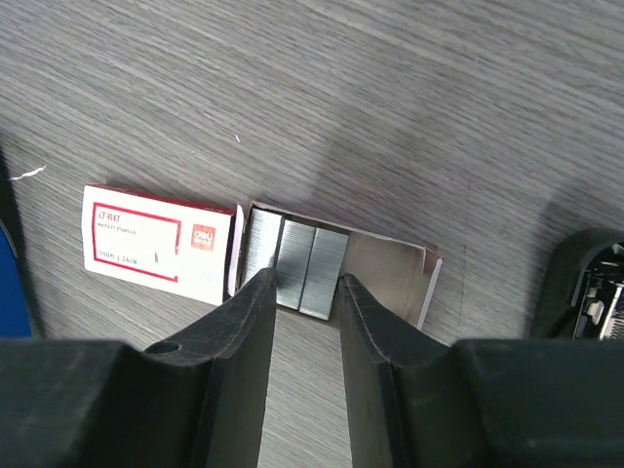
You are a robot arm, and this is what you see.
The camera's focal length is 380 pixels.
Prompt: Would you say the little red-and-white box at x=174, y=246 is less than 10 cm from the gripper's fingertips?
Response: yes

